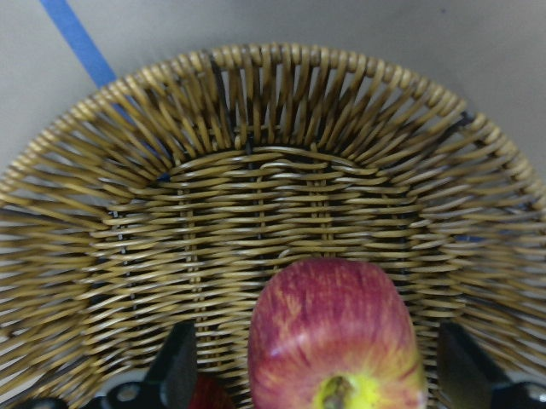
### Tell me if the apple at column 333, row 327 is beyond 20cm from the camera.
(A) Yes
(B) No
B

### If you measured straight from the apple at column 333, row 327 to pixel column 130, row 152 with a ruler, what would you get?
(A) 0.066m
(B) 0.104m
B

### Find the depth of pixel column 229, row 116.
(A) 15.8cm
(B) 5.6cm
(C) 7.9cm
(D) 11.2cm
A

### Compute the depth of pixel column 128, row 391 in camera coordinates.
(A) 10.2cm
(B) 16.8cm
A

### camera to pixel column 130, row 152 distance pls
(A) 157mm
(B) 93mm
A

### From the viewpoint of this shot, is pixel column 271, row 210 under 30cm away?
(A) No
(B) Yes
B

